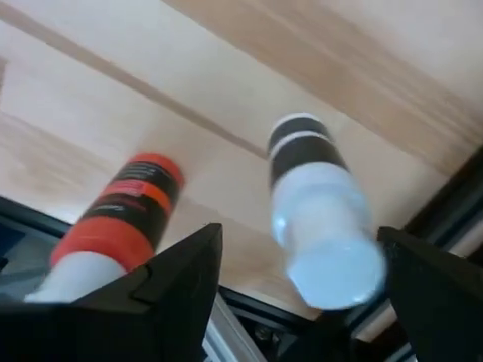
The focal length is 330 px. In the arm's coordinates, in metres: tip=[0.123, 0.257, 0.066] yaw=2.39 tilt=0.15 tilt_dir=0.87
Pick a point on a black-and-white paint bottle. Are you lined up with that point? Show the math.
Black-and-white paint bottle: at (316, 225)
Spot straight below the gripper: (303, 239)
Offset right in the image ≈ 0.002 m
Offset up in the image ≈ 0.013 m
Image right, in the arm's axes = (cos(yaw), sin(yaw)) = (cos(2.39), sin(2.39)) = (-0.731, 0.683)
Image up, in the arm's axes = (-sin(yaw), cos(yaw)) = (-0.683, -0.731)
Move = offset right * image right + offset up * image up = 0.002 * (-0.731, 0.683) + 0.013 * (-0.683, -0.731) = (-0.010, -0.008) m
Goal = tip + move = (0.123, 0.257) + (-0.010, -0.008) = (0.113, 0.249) m
Length of the move = sqrt((-0.010)^2 + (-0.008)^2) = 0.013 m
Lined up (within 0.02 m)? 0.013 < 0.02, so yes
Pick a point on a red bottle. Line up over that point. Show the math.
Red bottle: at (116, 230)
Spot straight below the gripper: (303, 239)
Offset right in the image ≈ -0.069 m
Offset up in the image ≈ -0.005 m, after correcting for the viewing angle (in raw pixels, the point is above the landing spot)
Image right, in the arm's axes = (cos(yaw), sin(yaw)) = (cos(2.39), sin(2.39)) = (-0.731, 0.683)
Image up, in the arm's axes = (-sin(yaw), cos(yaw)) = (-0.683, -0.731)
Move = offset right * image right + offset up * image up = -0.069 * (-0.731, 0.683) + (-0.005) * (-0.683, -0.731) = (0.054, -0.043) m
Goal = tip + move = (0.123, 0.257) + (0.054, -0.043) = (0.177, 0.214) m
Length of the move = sqrt(0.054^2 + (-0.043)^2) = 0.069 m
Lined up before moving (within 0.02 m)? 0.069 >= 0.02, so no
